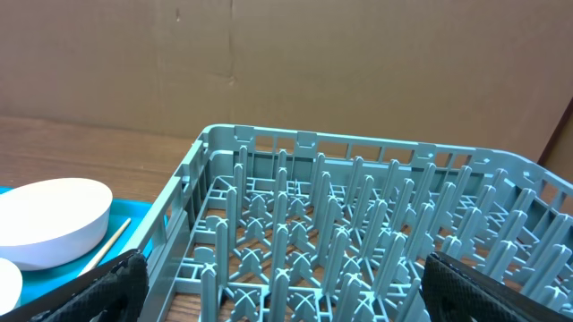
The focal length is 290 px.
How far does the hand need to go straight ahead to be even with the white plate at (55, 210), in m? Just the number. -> 0.217
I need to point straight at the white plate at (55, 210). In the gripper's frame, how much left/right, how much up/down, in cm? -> left: 27.8 and down: 13.0
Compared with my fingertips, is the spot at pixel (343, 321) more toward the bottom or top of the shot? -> bottom
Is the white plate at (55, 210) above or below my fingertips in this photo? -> above
